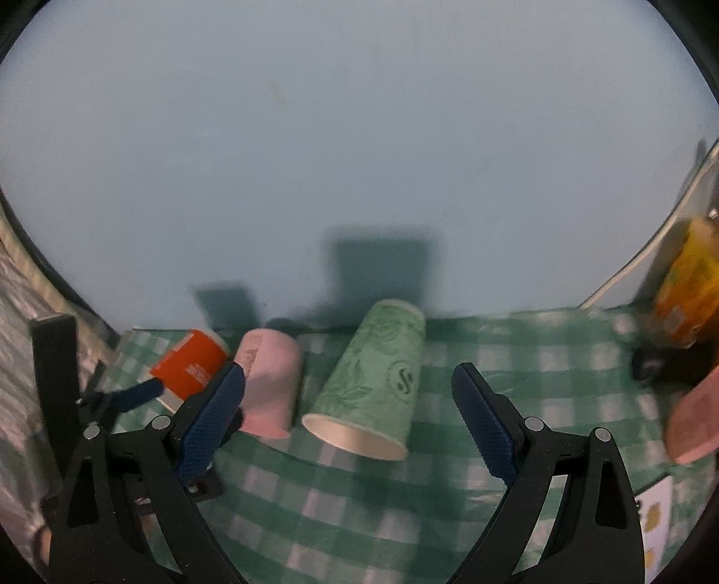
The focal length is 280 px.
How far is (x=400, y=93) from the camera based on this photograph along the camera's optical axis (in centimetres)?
13.6

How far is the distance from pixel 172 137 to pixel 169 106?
29 mm

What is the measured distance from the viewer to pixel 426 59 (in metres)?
0.116

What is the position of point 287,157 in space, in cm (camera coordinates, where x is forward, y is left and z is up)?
(18.1, 4.5, 9.7)

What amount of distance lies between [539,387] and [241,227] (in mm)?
318

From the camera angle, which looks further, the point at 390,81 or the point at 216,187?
the point at 216,187

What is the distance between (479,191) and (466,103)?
0.219 feet

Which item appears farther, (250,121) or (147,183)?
(147,183)

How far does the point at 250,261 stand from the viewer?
0.267m

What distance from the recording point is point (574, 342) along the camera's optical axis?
219 millimetres

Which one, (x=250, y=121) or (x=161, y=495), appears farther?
(x=250, y=121)

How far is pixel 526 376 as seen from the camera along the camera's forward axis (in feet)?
0.726

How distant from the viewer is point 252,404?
0.688 ft

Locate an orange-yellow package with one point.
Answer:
[688, 292]

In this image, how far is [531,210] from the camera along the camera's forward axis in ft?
0.582

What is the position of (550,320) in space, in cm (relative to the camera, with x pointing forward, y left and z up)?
(24.3, -21.8, -3.0)

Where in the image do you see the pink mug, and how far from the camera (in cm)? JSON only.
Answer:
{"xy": [270, 382], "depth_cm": 23.0}

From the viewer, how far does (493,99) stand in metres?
0.125

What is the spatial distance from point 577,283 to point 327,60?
0.972 ft

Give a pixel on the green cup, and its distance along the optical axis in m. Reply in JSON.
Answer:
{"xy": [373, 382], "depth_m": 0.189}
